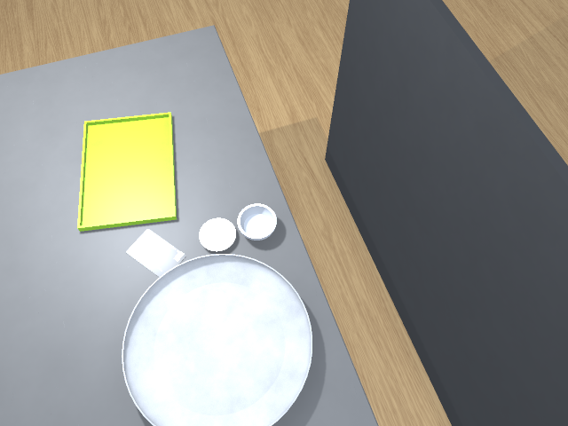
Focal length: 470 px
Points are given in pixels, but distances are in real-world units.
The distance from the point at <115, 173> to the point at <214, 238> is 22.4 cm.
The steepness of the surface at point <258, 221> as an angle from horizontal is 0°.
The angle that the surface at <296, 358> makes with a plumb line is 70°.
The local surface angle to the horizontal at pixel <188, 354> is 0°.
